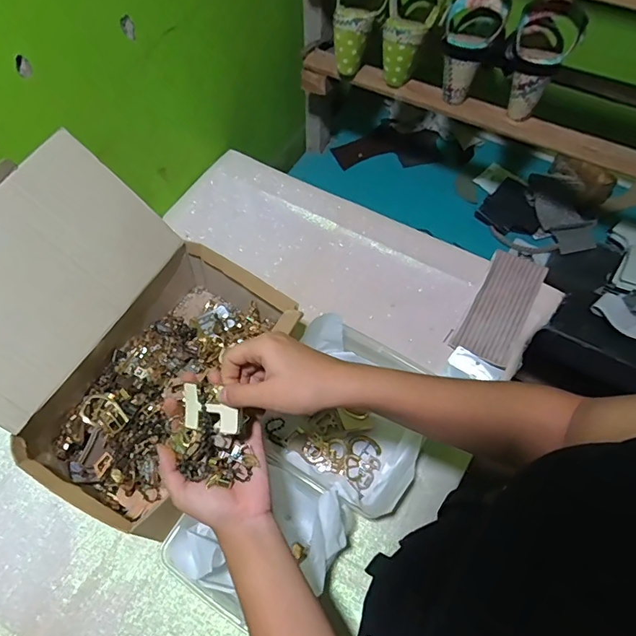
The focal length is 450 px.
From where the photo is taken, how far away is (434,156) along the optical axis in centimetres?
107.2

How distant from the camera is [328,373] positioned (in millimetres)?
359

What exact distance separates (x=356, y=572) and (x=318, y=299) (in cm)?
38.1

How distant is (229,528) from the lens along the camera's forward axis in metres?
0.36

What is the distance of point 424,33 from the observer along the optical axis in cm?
71.3

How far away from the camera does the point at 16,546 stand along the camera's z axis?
51.6 centimetres

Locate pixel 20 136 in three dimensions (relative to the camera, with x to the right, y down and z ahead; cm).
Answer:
(-33.4, -20.0, 50.9)

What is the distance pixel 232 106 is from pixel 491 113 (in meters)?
0.43

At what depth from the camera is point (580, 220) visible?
3.125 feet

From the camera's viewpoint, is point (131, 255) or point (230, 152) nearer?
point (131, 255)

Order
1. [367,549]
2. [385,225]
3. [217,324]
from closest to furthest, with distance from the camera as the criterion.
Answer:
[367,549] < [217,324] < [385,225]

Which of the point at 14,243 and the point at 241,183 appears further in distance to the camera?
the point at 241,183

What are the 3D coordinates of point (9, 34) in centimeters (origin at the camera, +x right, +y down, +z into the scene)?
(-31.2, -28.2, 46.5)

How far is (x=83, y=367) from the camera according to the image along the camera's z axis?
0.53 m

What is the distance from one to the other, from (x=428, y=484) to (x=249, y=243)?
0.46 meters

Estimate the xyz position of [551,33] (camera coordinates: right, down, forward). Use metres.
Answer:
(0.379, -0.462, 0.813)

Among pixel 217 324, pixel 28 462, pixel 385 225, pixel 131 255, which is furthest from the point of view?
pixel 385 225

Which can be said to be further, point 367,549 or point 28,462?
point 367,549

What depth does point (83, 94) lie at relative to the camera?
565mm

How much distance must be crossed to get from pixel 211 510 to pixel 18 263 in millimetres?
380

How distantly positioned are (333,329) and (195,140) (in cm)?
40.8

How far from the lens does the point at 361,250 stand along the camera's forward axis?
75.2 centimetres

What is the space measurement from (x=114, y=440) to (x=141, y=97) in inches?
18.35
